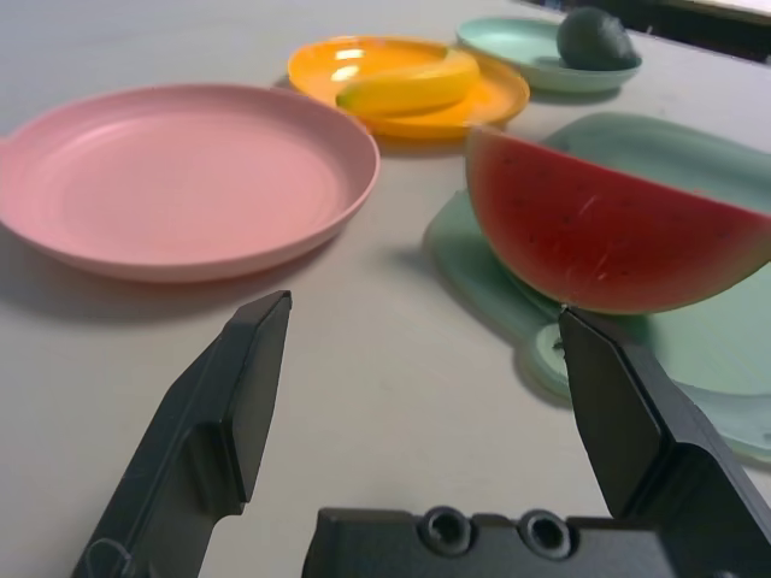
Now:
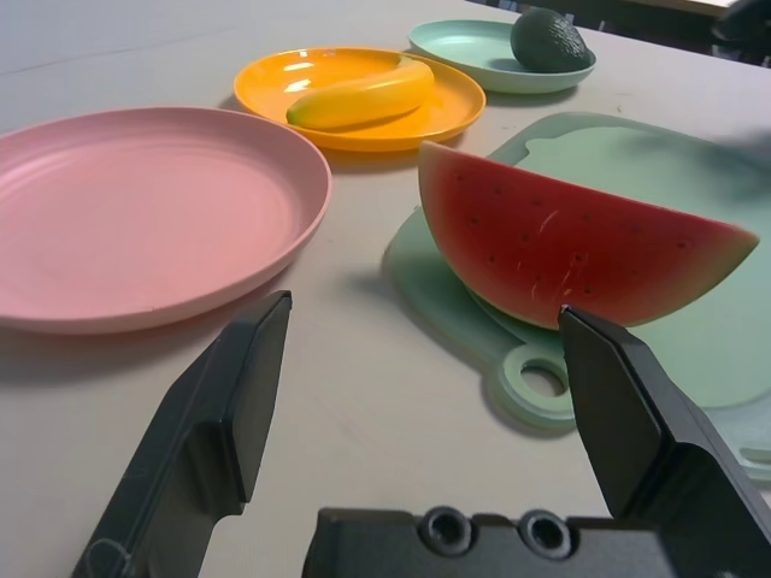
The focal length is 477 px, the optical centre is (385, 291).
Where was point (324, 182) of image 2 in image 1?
[372, 162]
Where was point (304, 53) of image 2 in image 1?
[354, 40]
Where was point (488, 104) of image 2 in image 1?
[531, 99]
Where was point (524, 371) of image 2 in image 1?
[556, 347]
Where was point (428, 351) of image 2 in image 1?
[464, 323]
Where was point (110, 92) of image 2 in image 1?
[170, 68]
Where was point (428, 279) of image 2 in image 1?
[466, 258]
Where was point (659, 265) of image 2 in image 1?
[696, 252]
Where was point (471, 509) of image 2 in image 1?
[499, 466]
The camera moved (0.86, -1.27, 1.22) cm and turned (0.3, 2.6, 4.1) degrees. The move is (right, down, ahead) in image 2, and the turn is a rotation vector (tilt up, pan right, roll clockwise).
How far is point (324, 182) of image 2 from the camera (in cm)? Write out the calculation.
Same point in image 1: (372, 162)
Lens distortion: small
Without the rotation = (372, 162) rotated by (-0.3, -2.6, -4.1) degrees = (341, 166)
Parallax in x = 341 - 324 = 17 px
Pixels from centre = 341 - 385 = -44 px
Depth = (focal length * move right - pixels from centre * move ahead) / parallax = (477 * 0.86 - (-44) * 1.22) / 17 = (410.22 - (-53.68)) / 17 = 463.9 / 17 = 27.3 cm
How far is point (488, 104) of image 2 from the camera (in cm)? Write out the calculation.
Same point in image 1: (531, 99)
Lens distortion: small
Without the rotation = (531, 99) rotated by (-0.3, -2.6, -4.1) degrees = (494, 95)
Parallax in y = 95 - 104 = -9 px, too small to triangulate
Depth ~ 44.3 cm
